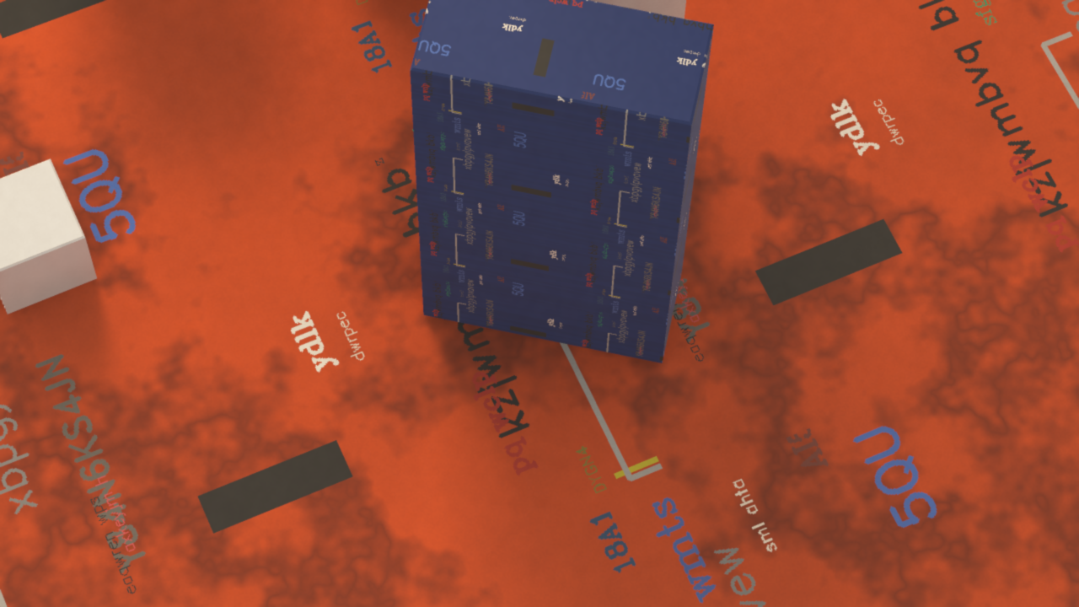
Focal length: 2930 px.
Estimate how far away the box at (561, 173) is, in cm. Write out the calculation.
Real size: about 9.3 cm
Opposite edges: (415, 154), (691, 190)
Size in the image = sqrt((691 - 415)^2 + (190 - 154)^2) = 278 px
Distance from the camera = focal length * real size / size in the image = 2930 * 9.3 / 278 = 98.0 cm
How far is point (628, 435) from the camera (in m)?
1.073
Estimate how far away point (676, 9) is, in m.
1.078
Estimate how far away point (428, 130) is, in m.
0.959
